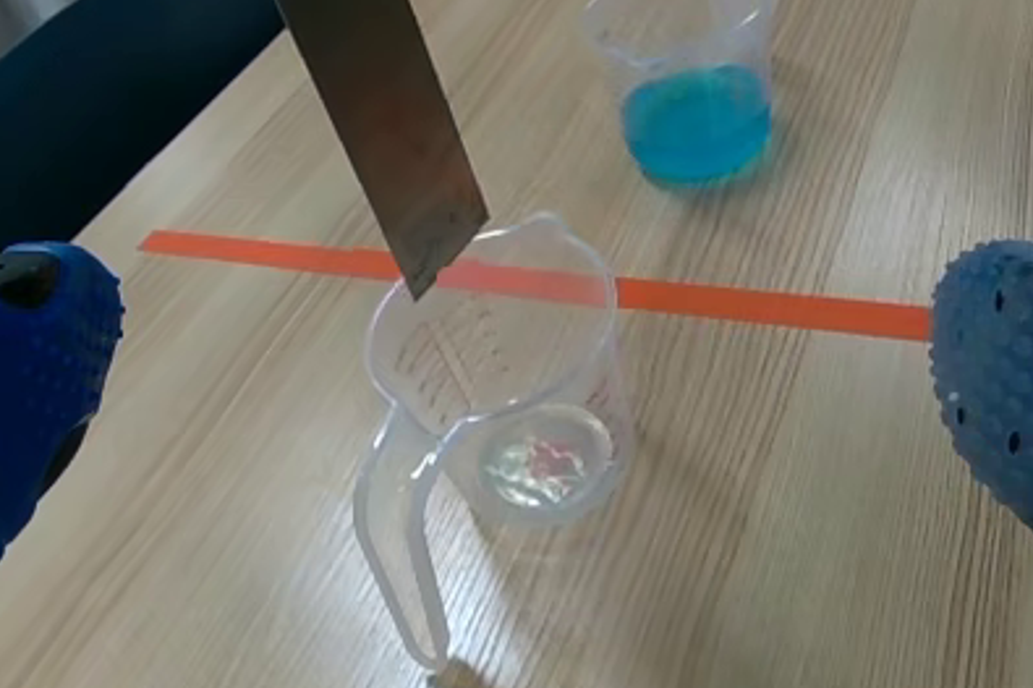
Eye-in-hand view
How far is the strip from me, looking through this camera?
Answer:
About 426 mm.
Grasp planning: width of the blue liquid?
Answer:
The blue liquid: about 72 mm.
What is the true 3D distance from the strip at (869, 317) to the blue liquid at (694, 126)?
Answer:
131 mm or so.
